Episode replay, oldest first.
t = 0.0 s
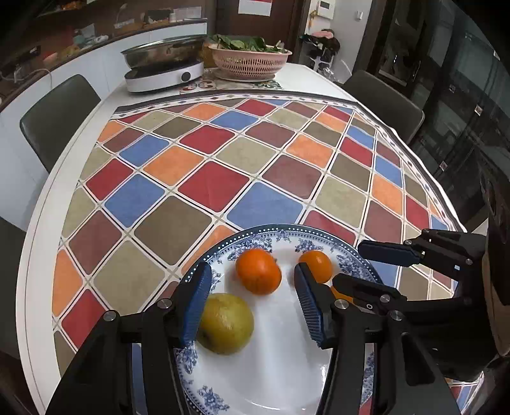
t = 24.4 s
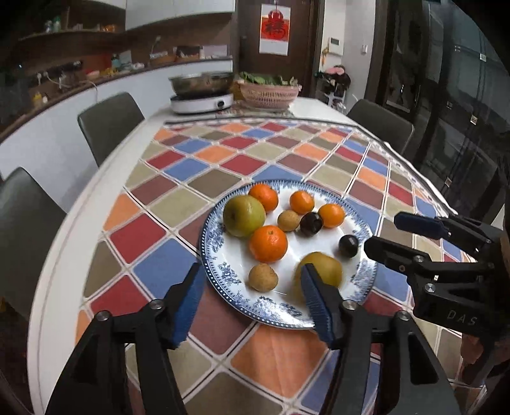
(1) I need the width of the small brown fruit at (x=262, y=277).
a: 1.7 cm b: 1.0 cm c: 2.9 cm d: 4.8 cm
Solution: c
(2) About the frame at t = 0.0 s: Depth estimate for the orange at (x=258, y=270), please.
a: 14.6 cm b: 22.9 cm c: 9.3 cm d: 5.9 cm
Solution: a
